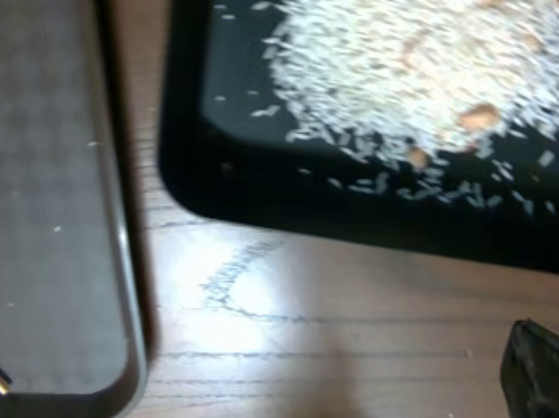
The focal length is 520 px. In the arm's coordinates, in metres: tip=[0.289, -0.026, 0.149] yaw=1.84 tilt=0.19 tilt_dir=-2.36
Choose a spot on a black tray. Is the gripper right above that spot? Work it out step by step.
Black tray: at (243, 177)
Spot straight below the gripper: (273, 160)
Offset right in the picture: about -0.015 m
Offset up in the picture: about -0.009 m
Picture right, in the arm's axes = (cos(yaw), sin(yaw)) = (cos(1.84), sin(1.84)) = (-0.266, 0.964)
Picture up, in the arm's axes = (-sin(yaw), cos(yaw)) = (-0.964, -0.266)
Move = offset right * picture right + offset up * picture up = -0.015 * (-0.266, 0.964) + (-0.009) * (-0.964, -0.266) = (0.013, -0.012) m
New position = tip + move = (0.289, -0.026) + (0.013, -0.012) = (0.302, -0.038) m
Distance to move = sqrt(0.013^2 + (-0.012)^2) = 0.018 m
Lined up (within 0.02 m)? 0.018 < 0.02, so yes
